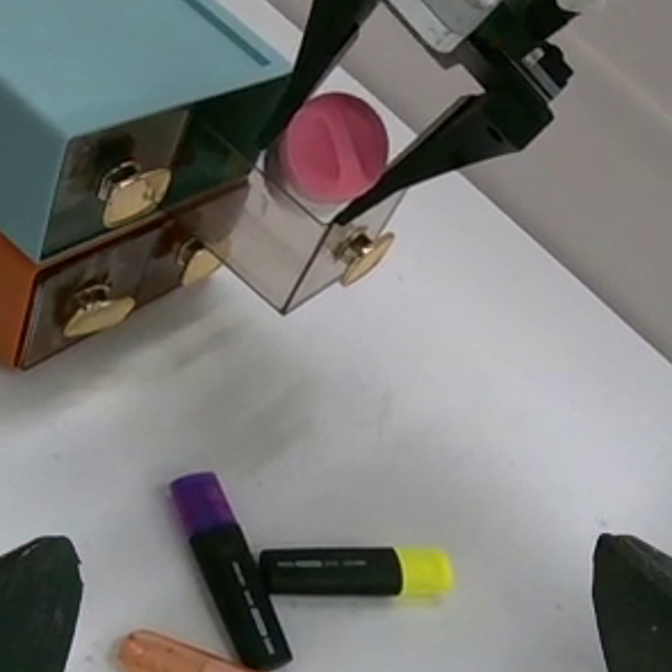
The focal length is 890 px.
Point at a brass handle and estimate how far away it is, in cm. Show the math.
Location: (133, 192)
Endpoints: (121, 162), (143, 212)
Apparent size = √((143 - 121)² + (212 - 162)²) = 55 px
Physical size ≈ 2.3 cm
Depth = focal length × physical size / apparent size = 890 × 2.3 / 55 = 37.2 cm
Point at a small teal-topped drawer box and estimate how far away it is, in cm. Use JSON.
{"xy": [26, 44], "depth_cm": 37.7}
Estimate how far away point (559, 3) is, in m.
0.312
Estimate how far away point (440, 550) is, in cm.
51.0
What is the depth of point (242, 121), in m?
0.460
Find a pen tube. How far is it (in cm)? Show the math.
Location: (217, 545)
Endpoints: (190, 474), (268, 668)
Apparent size = √((268 - 190)² + (668 - 474)²) = 209 px
Physical size ≈ 10.5 cm
Depth = focal length × physical size / apparent size = 890 × 10.5 / 209 = 44.7 cm
